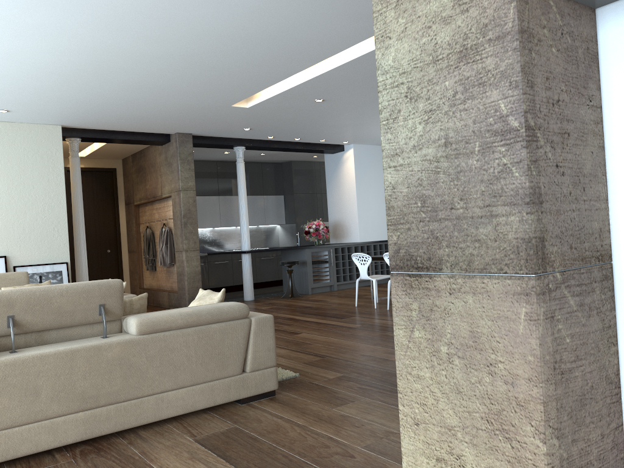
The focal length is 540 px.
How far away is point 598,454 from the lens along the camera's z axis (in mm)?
1478

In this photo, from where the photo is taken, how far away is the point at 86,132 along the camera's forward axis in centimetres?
840

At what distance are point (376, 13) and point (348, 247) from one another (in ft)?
31.8

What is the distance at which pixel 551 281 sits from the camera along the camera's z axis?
1.38m

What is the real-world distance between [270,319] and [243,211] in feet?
21.1

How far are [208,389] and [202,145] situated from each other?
6829mm

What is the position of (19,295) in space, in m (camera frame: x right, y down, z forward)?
(-1.67, 0.35, 3.08)

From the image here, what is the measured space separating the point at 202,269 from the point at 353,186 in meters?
3.68

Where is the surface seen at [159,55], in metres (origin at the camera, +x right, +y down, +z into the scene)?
(-1.49, -1.75, 5.28)

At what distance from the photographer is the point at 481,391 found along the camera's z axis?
148 centimetres

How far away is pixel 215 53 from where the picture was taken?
533 cm

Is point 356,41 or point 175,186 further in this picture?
point 175,186

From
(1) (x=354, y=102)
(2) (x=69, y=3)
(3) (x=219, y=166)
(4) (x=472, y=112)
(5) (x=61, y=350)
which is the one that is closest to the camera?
(4) (x=472, y=112)

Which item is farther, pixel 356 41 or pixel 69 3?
pixel 356 41

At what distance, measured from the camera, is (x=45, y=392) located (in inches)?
118

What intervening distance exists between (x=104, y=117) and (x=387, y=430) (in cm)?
629

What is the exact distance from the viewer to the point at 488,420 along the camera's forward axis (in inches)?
57.7

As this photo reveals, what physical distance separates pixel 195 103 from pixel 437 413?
6.35 metres

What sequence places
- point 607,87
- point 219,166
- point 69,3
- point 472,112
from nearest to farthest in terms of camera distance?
1. point 472,112
2. point 607,87
3. point 69,3
4. point 219,166

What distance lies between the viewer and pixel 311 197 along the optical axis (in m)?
13.4

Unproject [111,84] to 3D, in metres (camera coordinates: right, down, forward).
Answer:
(-2.27, -1.69, 6.12)

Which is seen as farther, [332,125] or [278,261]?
[278,261]

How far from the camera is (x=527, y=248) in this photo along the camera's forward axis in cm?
135
